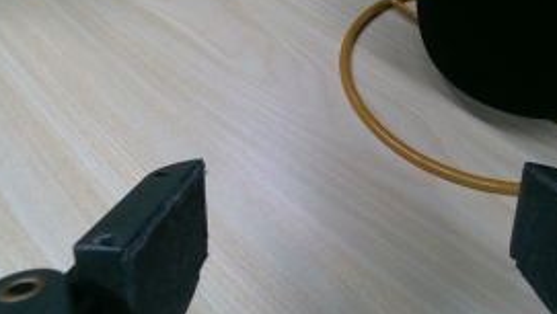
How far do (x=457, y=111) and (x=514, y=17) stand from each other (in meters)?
0.060

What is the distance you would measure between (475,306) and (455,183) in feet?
0.178

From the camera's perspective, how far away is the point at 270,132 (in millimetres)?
212

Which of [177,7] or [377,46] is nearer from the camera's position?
[377,46]

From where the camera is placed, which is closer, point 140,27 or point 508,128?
point 508,128

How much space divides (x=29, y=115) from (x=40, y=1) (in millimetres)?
103

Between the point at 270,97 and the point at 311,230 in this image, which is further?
the point at 270,97

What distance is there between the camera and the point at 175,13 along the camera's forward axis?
0.275 metres

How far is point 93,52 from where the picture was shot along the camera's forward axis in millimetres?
254

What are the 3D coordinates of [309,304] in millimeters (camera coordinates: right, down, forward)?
(11, 53, 160)

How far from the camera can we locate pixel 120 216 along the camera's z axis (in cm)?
7.2

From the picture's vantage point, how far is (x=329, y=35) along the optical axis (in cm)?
25.5

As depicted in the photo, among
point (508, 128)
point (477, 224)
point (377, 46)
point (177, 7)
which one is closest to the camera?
point (477, 224)

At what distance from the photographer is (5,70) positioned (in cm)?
24.7

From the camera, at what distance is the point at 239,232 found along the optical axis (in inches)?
7.08

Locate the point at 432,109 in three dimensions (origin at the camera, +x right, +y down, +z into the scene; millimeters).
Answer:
(77, -23, 216)

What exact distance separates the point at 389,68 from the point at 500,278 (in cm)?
12.2

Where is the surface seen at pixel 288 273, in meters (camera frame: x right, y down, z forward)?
(0.004, 0.044, 0.168)

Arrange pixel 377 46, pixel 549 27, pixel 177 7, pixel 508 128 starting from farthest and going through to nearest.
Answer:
pixel 177 7 > pixel 377 46 > pixel 508 128 > pixel 549 27

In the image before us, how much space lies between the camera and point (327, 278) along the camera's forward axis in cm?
16.6

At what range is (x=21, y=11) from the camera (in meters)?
0.281
